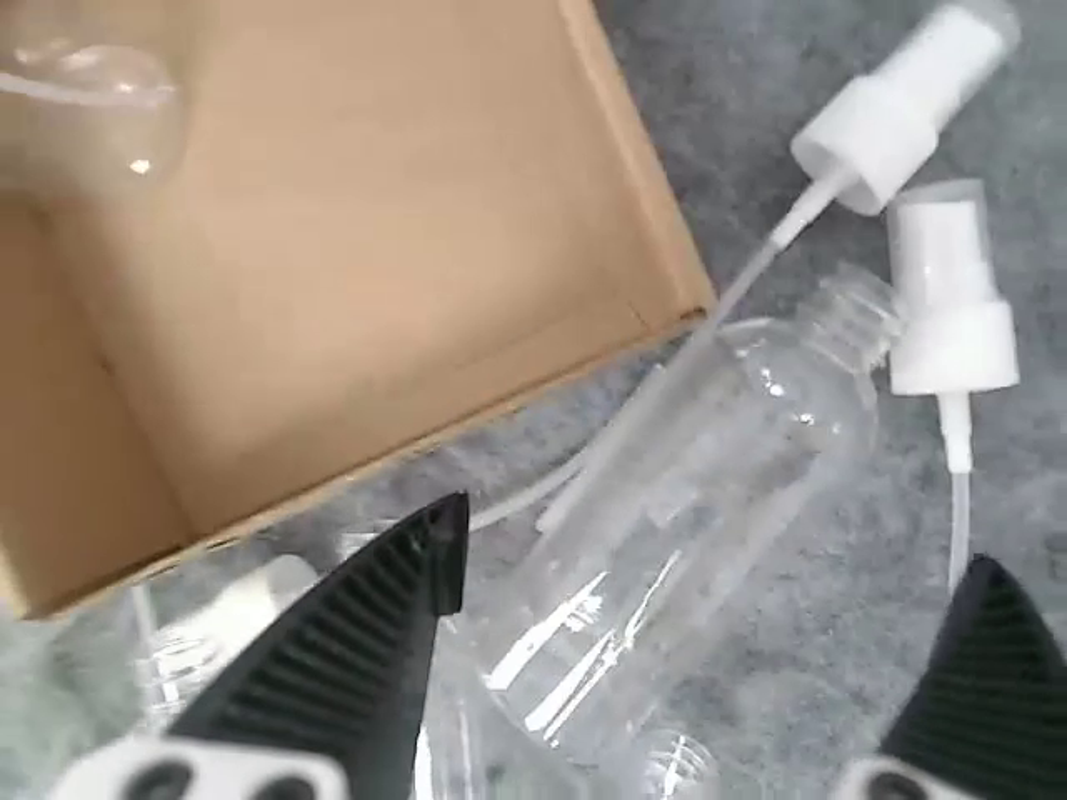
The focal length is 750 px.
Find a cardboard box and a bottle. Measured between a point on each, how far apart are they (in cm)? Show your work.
Cardboard box: pixel (417, 224), depth ≈ 19.2 cm
Bottle: pixel (761, 420), depth ≈ 17.6 cm
Gap in the image plane ≈ 9.7 cm
Depth gap = 19.2 - 17.6 = 1.6 cm
Distance = √(gap in the image plane² + depth gap²) = √(9.7² + 1.6²) = 9.8 cm
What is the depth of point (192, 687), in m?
0.22
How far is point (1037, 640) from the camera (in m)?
0.09
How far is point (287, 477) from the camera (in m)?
0.21
